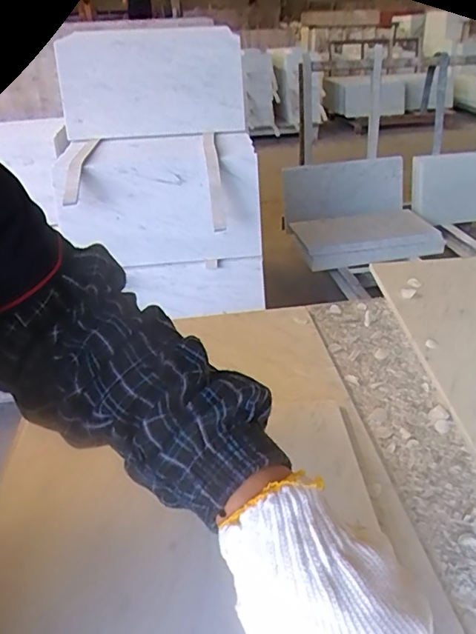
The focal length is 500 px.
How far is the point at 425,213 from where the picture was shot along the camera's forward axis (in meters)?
2.381

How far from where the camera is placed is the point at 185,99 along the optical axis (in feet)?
5.173

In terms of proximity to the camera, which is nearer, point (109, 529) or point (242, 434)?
point (242, 434)

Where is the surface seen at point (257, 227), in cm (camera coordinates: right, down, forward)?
(6.0, -27.3, 153.6)

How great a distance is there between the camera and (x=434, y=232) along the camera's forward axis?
2016 mm

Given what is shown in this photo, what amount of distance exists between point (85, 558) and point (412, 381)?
14.54 inches

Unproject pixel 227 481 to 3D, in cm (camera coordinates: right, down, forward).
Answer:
(-0.5, 8.4, 25.7)

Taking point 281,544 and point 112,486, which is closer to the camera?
point 281,544

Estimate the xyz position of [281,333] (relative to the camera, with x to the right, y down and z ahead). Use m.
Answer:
(0.054, 0.021, 0.630)

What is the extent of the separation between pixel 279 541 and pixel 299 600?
0.025 meters

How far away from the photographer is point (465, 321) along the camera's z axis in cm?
62.7

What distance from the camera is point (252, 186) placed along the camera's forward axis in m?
1.499

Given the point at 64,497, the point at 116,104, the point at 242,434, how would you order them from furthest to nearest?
the point at 116,104 → the point at 64,497 → the point at 242,434

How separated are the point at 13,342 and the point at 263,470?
0.517ft

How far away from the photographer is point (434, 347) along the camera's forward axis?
1.921ft

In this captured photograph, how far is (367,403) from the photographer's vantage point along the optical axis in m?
0.522

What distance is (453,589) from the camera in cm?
35.6

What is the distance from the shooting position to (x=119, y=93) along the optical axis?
1578mm

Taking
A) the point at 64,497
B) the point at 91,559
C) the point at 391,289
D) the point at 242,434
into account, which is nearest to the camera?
the point at 242,434

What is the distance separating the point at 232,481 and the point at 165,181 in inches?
51.18

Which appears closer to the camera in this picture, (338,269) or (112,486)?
(112,486)

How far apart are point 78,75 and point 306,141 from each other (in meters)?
1.108

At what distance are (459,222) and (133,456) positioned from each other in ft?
7.390
